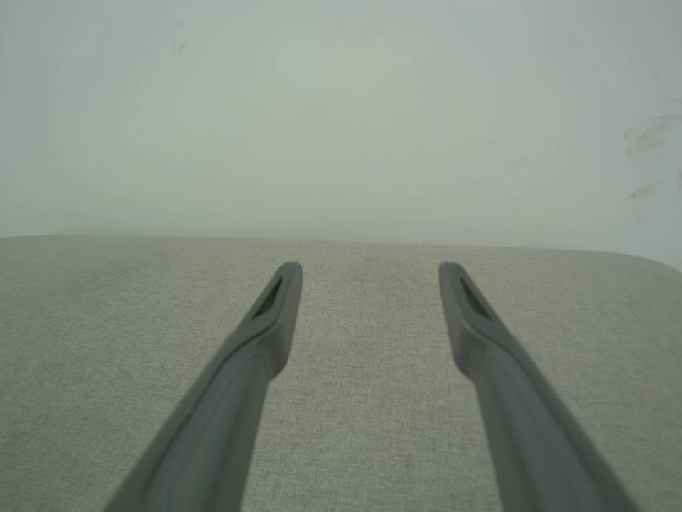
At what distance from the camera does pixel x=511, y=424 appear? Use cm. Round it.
6 cm
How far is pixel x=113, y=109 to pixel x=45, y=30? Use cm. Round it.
15 cm
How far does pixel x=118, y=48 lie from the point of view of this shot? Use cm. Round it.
56 cm
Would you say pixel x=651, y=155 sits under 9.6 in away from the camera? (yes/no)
no
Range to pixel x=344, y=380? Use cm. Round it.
27 cm
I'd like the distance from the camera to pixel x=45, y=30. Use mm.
567 mm
